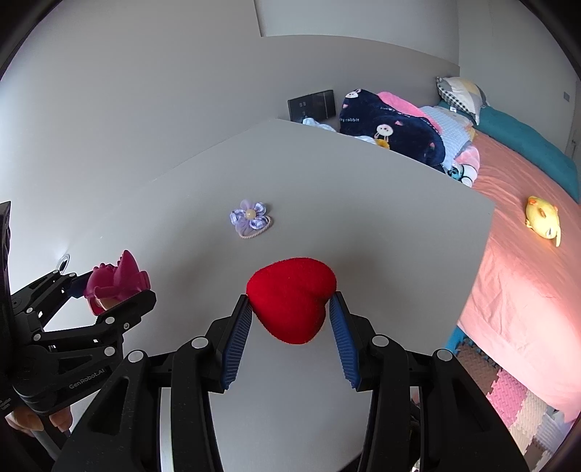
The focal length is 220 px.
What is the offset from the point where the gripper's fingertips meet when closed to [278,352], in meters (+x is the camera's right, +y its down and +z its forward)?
(-0.010, 0.042, 0.021)

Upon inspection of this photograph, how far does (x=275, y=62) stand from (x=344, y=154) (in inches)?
12.13

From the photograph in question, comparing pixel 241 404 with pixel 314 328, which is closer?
pixel 314 328

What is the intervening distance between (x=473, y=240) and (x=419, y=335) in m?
0.134

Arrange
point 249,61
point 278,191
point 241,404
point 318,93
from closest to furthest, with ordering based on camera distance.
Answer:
point 241,404
point 278,191
point 249,61
point 318,93

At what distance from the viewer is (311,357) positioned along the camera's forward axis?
0.476ft

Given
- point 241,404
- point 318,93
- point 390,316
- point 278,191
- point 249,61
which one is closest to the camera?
point 241,404

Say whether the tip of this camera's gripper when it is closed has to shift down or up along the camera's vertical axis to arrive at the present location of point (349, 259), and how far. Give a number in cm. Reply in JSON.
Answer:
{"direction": "up", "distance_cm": 2.3}

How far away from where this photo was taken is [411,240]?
0.199 m

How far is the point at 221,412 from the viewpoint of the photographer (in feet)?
0.400

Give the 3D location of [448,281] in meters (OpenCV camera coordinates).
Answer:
(0.144, 0.033, 0.164)

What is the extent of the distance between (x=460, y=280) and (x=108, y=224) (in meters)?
0.513

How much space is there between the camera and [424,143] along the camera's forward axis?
406mm

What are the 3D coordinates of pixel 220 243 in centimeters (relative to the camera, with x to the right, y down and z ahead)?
(-7.4, -0.2, 23.1)

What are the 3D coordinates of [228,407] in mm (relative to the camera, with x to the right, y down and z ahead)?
(-45, 117, 125)

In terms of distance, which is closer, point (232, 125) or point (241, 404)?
point (241, 404)

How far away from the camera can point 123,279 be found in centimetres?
13.4

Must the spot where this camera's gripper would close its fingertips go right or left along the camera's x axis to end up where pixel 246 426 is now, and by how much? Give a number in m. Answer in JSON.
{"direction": "left", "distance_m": 0.031}

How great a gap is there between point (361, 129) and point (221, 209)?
43.6 cm

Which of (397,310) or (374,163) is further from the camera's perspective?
(374,163)

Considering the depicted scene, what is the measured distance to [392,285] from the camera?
17.2 centimetres

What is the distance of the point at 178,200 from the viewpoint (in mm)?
302

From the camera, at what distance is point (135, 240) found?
25.9 centimetres

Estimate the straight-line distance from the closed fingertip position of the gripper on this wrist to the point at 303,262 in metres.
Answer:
0.030

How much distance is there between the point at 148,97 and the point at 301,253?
0.384 m

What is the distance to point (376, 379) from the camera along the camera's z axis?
5.9cm

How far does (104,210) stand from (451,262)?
1.801 feet
